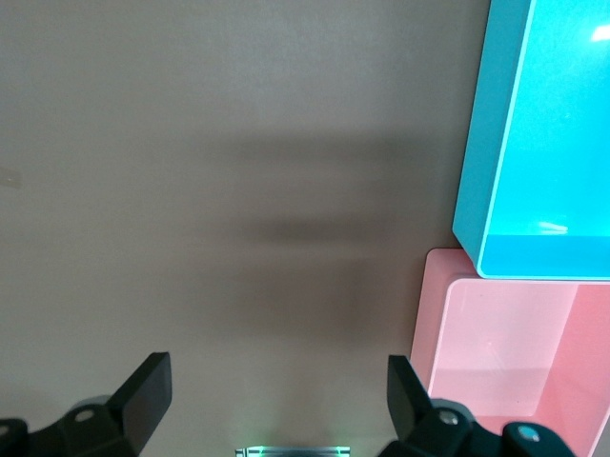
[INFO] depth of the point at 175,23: 15 inches
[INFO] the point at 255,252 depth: 19 inches
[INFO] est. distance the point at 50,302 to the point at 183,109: 13 inches
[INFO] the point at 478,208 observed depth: 16 inches
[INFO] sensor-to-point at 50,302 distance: 20 inches
